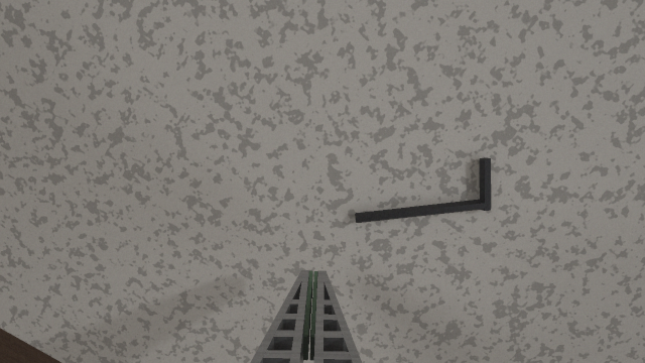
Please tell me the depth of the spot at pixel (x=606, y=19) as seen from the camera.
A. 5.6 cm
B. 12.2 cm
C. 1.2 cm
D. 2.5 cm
B
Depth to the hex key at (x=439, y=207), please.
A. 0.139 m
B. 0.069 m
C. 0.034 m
A
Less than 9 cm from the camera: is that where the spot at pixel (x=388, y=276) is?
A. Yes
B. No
B
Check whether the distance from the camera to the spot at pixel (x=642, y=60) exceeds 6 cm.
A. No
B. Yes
B
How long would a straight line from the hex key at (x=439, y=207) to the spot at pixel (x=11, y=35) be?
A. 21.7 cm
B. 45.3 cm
A
